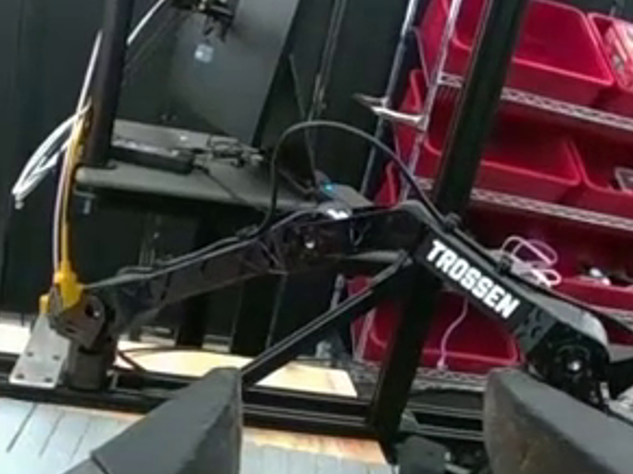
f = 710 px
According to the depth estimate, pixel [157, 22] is 5.9 feet from the camera.
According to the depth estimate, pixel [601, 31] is 8.0 feet from the camera.
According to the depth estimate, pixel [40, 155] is 5.3 feet from the camera.
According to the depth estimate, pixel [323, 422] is 2.8 feet from the camera.
